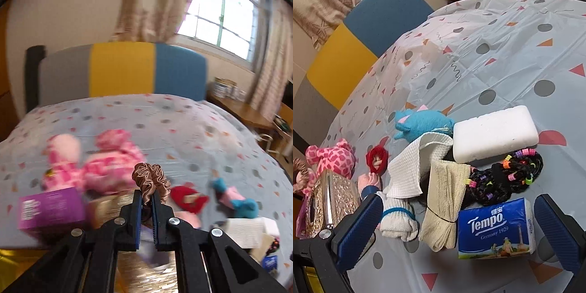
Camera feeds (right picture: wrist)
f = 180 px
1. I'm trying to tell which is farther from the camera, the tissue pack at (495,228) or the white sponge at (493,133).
the white sponge
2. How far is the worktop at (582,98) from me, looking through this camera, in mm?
189 mm
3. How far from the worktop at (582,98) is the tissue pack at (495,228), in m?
0.185 m
